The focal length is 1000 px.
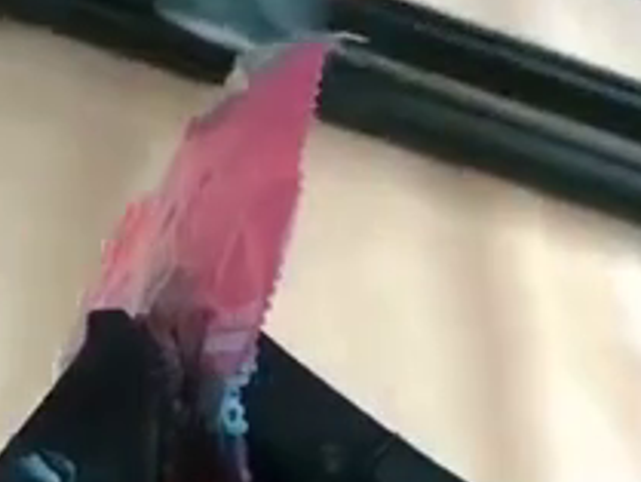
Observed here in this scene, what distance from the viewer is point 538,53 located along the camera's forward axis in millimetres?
446

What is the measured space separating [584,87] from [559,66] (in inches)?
0.52

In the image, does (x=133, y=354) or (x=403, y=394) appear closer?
(x=133, y=354)

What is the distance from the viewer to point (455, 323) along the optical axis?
14.00 inches

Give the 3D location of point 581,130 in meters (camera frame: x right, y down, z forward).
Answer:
(0.101, -0.045, 0.433)

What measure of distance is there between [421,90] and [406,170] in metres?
0.033

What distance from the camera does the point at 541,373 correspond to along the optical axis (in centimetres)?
35.9

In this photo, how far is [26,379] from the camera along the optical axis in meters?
0.268

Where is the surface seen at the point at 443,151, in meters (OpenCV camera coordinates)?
(0.045, -0.035, 0.407)

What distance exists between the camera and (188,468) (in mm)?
96

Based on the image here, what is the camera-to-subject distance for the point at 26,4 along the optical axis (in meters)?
0.347

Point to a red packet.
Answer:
(216,234)

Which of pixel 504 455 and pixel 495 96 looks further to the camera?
pixel 495 96

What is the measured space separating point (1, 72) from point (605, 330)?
0.233 m

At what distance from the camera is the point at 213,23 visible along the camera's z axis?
1.192 ft

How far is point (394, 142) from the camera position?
40.1cm

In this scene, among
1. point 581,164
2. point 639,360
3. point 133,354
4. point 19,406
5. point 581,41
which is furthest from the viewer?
point 581,41

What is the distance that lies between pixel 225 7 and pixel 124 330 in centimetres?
28.3
